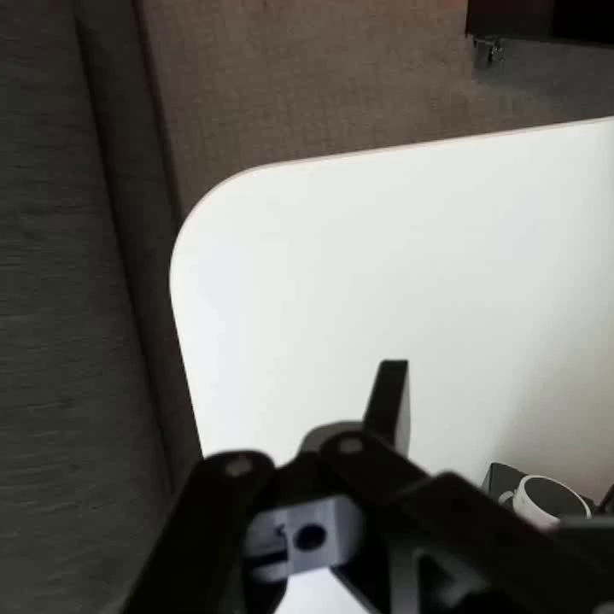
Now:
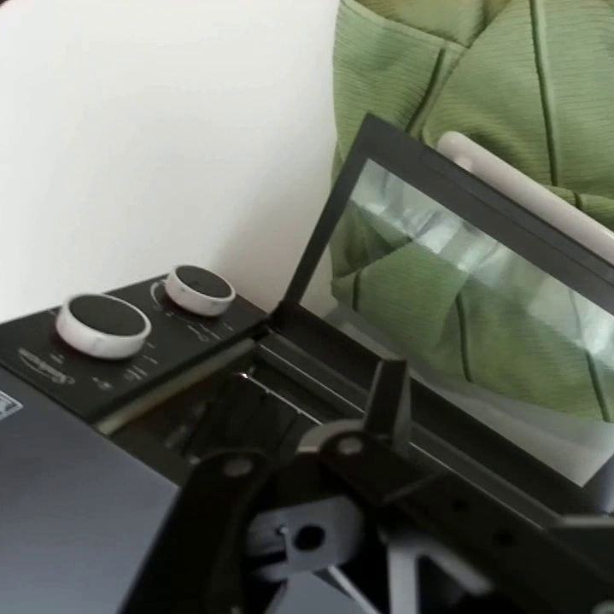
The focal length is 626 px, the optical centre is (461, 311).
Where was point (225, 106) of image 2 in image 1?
[491, 269]
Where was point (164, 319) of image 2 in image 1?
hidden
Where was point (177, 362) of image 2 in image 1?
out of view
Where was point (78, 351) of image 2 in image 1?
out of view
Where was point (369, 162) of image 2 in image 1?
out of view
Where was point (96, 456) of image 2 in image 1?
out of view
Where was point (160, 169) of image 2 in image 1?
[420, 353]
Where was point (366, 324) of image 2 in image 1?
out of view
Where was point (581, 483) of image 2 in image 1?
out of view
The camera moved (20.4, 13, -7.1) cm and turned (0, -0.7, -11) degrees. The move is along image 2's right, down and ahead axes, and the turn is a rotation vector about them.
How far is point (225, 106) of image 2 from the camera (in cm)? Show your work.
Match in image 1: (491, 269)
Lens distortion: small
Corrected for the turn = (491, 269) rotated by (0, 0.7, 11) degrees = (506, 276)
Parallax in x = 506 - 225 = 281 px
Pixels from centre = 506 - 461 = 45 px
Depth = (focal length * move right - pixels from centre * move ahead) / parallax = (626 * 20.4 - 45 * (-7.1)) / 281 = (12770.4 - (-319.5)) / 281 = 13089.9 / 281 = 46.6 cm
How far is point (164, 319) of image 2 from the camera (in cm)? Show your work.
Match in image 1: hidden, so can't triangulate
Depth by eye ≈ 38.1 cm
